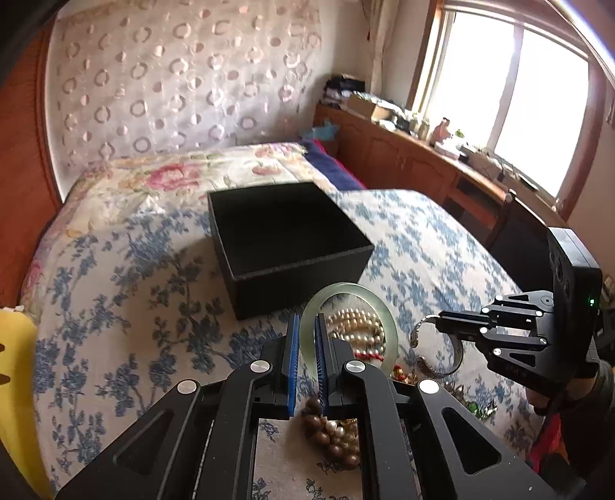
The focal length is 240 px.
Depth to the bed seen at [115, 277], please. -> 19.2 centimetres.
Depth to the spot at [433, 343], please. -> 20.8 centimetres.
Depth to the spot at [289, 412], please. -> 6.7 centimetres.
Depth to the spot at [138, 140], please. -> 135.8 centimetres.
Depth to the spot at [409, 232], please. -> 34.5 centimetres.
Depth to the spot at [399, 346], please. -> 20.2 centimetres.
